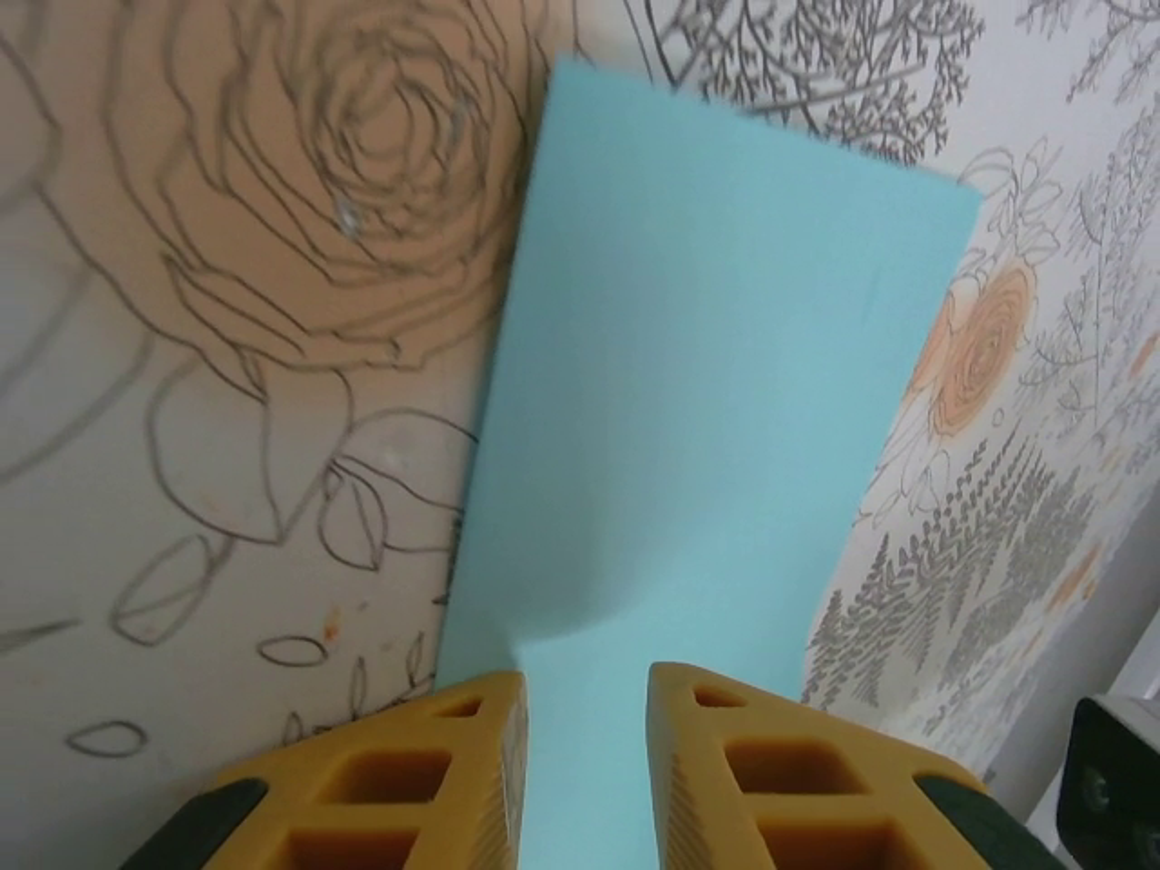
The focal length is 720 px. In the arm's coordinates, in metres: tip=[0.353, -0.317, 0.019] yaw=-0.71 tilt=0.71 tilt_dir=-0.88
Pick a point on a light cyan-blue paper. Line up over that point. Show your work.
Light cyan-blue paper: at (731, 280)
Spot straight below the gripper: (558, 674)
Error right in the picture ≈ 0.027 m
Error up in the picture ≈ 0.050 m
Picture right, in the arm's axes = (cos(yaw), sin(yaw)) = (cos(-0.71), sin(-0.71)) = (0.758, -0.652)
Picture up, in the arm's axes = (-sin(yaw), cos(yaw)) = (0.652, 0.758)
Move = error right * picture right + error up * picture up = 0.027 * (0.758, -0.652) + 0.050 * (0.652, 0.758) = (0.053, 0.020) m
Goal = tip + move = (0.353, -0.317) + (0.053, 0.020) = (0.406, -0.297) m
Length of the move = sqrt(0.053^2 + 0.020^2) = 0.057 m
Lined up already (within 0.02 m)? 0.057 >= 0.02, so no
